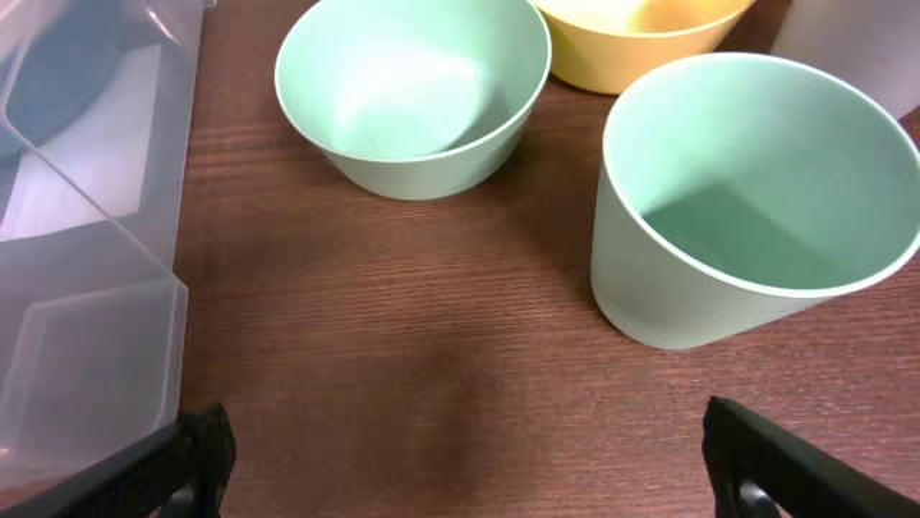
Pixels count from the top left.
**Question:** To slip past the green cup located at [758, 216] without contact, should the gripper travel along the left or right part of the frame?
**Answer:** left

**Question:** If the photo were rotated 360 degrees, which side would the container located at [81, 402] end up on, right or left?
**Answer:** left

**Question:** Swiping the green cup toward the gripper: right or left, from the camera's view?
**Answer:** left

